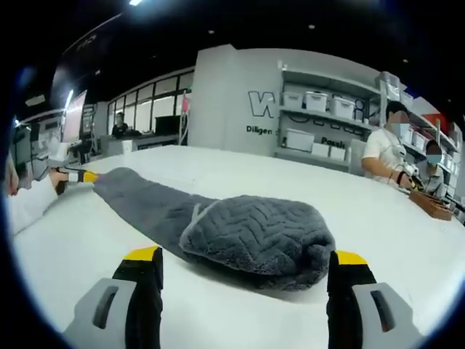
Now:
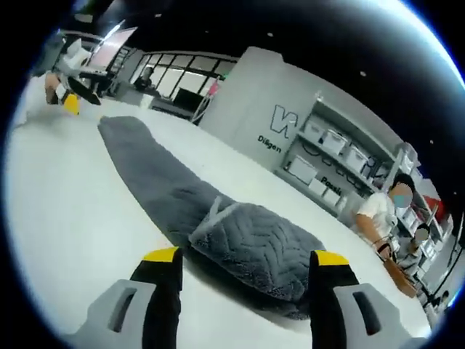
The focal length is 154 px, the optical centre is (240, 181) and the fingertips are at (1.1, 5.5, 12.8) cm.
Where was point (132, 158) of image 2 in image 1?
[128, 202]
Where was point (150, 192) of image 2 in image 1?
[148, 222]
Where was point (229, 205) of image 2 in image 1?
[206, 206]
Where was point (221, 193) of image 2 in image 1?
[209, 198]
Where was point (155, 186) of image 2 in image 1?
[151, 216]
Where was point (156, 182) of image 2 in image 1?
[151, 213]
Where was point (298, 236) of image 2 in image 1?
[283, 209]
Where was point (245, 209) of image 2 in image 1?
[222, 205]
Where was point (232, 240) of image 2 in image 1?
[208, 234]
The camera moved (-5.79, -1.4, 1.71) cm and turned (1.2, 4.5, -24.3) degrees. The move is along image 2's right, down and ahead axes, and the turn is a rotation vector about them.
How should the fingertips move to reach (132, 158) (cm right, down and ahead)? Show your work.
In image 1: (128, 202)
Lens distortion: too large to triangulate
Estimated depth ≈ 21.3 cm
Right of the camera ≈ -18.3 cm
Down from the camera ≈ -3.8 cm
From the fingertips = (right, down, depth) - fingertips = (-18.3, -3.8, 21.3) - (1.1, 5.5, 12.8) = (-19.4, -9.3, 8.5) cm
Would the fingertips close on that exact spot? no
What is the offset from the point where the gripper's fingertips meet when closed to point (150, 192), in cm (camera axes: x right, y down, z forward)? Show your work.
In image 1: (148, 222)
Lens distortion: too large to triangulate
Estimated depth ≈ 17.9 cm
Right of the camera ≈ -12.0 cm
Down from the camera ≈ 1.5 cm
From the fingertips = (right, down, depth) - fingertips = (-12.0, 1.5, 17.9) - (1.1, 5.5, 12.8) = (-13.1, -4.0, 5.1) cm
Would the fingertips close on that exact spot? no
